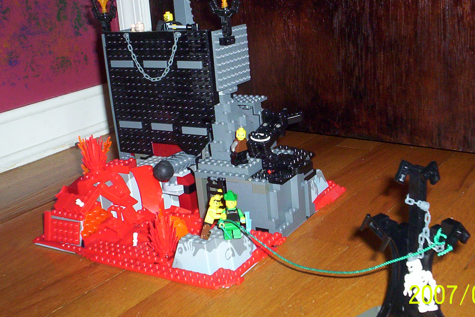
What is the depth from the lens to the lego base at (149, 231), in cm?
72.4
